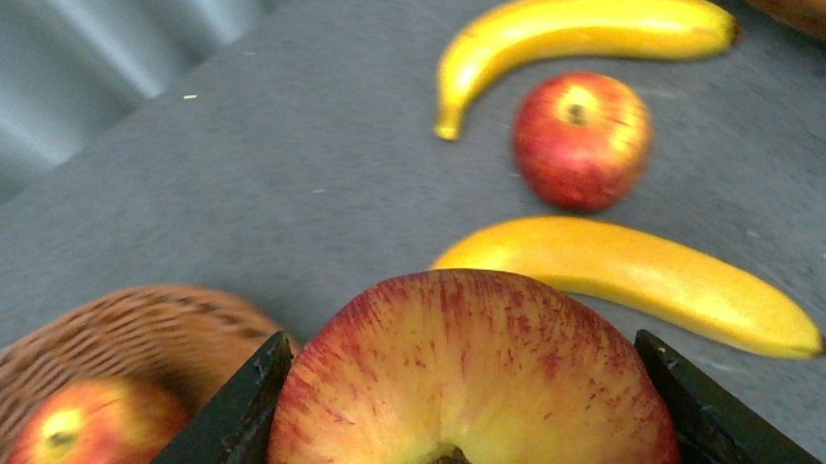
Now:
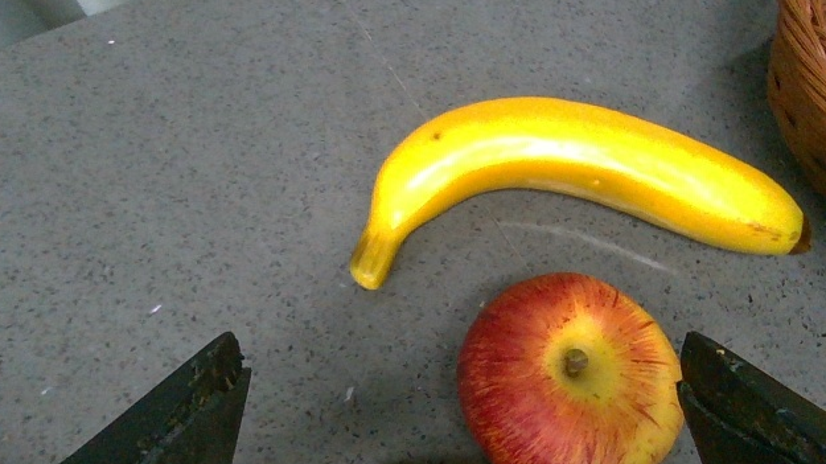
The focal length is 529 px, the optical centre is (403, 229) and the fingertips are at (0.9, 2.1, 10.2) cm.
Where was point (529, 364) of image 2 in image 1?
[547, 117]
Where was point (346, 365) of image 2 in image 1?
[445, 187]
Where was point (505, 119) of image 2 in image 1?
[515, 13]
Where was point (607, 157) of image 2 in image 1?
[587, 17]
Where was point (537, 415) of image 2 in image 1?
[556, 139]
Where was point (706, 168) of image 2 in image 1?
[654, 4]
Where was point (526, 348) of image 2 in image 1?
[543, 109]
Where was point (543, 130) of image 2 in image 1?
[541, 12]
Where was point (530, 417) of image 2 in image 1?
[553, 141]
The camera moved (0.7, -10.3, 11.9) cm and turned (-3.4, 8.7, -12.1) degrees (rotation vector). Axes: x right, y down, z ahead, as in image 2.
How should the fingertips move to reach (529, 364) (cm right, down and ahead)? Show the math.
In image 1: (547, 117)
Lens distortion: small
Without the rotation = (547, 117) rotated by (3.4, -8.7, 12.1) degrees = (488, 112)
Disparity in y = 112 - 364 = -252 px
Pixels from centre = 112 - 229 = -117 px
Depth = (focal length · move down - pixels from centre · move ahead) / disparity = (529 · (-10.3) - (-117) · 11.9) / (-252) = (-5448.7 - (-1392.3)) / (-252) = -4056.4 / (-252) = 16.1 cm
Right of the camera = (x - centre x) · depth / focal length = (529 - 403) · 16.1 / 529 = 3.8 cm
Down from the camera = (y - centre y) · depth / focal length = (364 - 229) · 16.1 / 529 = 4.1 cm
Offset = (right, down, depth) - fingertips = (3.8, 4.1, 16.1) - (0.9, 2.1, 10.2) = (2.9, 2.0, 5.9) cm
Between the fingers? no
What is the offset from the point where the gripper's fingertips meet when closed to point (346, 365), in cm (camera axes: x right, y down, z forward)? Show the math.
In image 1: (445, 187)
Lens distortion: small
Without the rotation = (445, 187) rotated by (3.4, -8.7, 12.1) degrees = (376, 157)
Disparity in y = 157 - 365 = -208 px
Pixels from centre = 157 - 229 = -72 px
Depth = (focal length · move down - pixels from centre · move ahead) / disparity = (529 · (-10.3) - (-72) · 11.9) / (-208) = (-5448.7 - (-856.8)) / (-208) = -4591.9 / (-208) = 22.1 cm
Right of the camera = (x - centre x) · depth / focal length = (346 - 403) · 22.1 / 529 = -2.4 cm
Down from the camera = (y - centre y) · depth / focal length = (365 - 229) · 22.1 / 529 = 5.7 cm
Offset = (right, down, depth) - fingertips = (-2.4, 5.7, 22.1) - (0.9, 2.1, 10.2) = (-3.3, 3.6, 11.9) cm
Between the fingers? no
